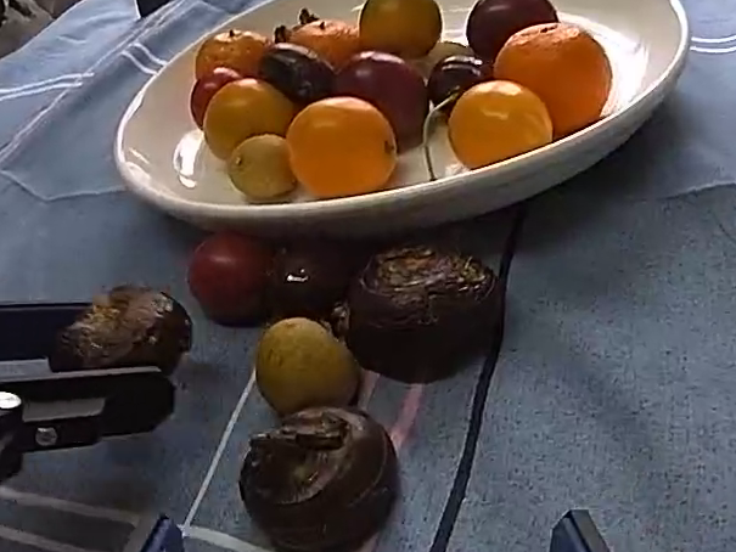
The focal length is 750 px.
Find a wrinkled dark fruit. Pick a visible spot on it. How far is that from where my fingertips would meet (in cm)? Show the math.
Where the fingertips would meet: pixel (375, 542), depth ~ 12.9 cm
Wrinkled dark fruit: pixel (320, 476), depth ~ 17.1 cm
Forward = object depth - fingertip depth = 17.1 - 12.9 = 4.2 cm
Right of the fingertips ~ -1.2 cm
Down from the fingertips ~ -0.4 cm
Distance = sqrt(forward**2 + right**2 + down**2) = sqrt(4.2**2 + (-1.2)**2 + (-0.4)**2) = 4.4 cm
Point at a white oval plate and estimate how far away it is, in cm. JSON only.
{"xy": [639, 21], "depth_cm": 30.1}
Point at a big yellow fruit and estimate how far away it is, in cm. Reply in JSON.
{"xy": [246, 108], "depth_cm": 29.6}
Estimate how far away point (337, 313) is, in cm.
22.1
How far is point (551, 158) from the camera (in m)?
0.218
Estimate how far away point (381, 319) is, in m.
0.205
